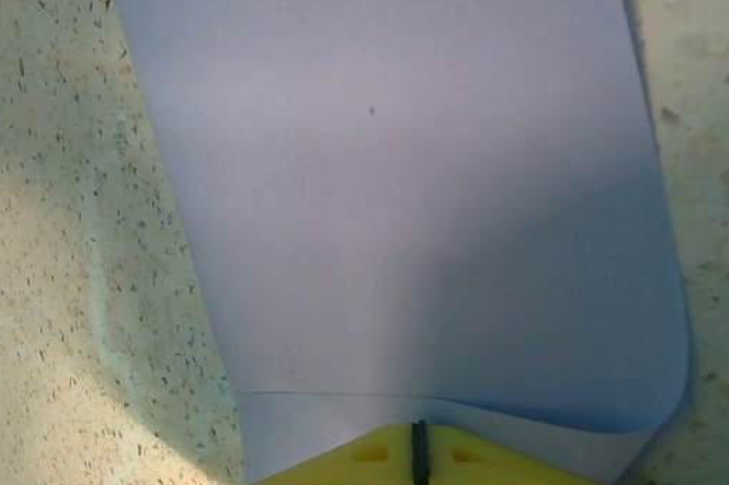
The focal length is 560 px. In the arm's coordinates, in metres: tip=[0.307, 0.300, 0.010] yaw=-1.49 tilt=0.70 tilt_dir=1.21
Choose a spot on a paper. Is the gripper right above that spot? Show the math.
Paper: pixel (393, 88)
Where the gripper would land: (431, 447)
Gap right in the image ≈ -0.006 m
Gap up in the image ≈ 0.060 m
Image right, in the arm's axes = (cos(yaw), sin(yaw)) = (cos(-1.49), sin(-1.49)) = (0.081, -0.997)
Image up, in the arm's axes = (-sin(yaw), cos(yaw)) = (0.997, 0.081)
Move = gap right × image right + gap up × image up = -0.006 × (0.081, -0.997) + 0.060 × (0.997, 0.081) = (0.059, 0.011) m
Target = tip + move = (0.307, 0.300) + (0.059, 0.011) = (0.366, 0.311) m
Length of the move = √(0.059² + 0.011²) = 0.060 m
Lined up (within 0.02 m)? 0.060 ≥ 0.02, so no
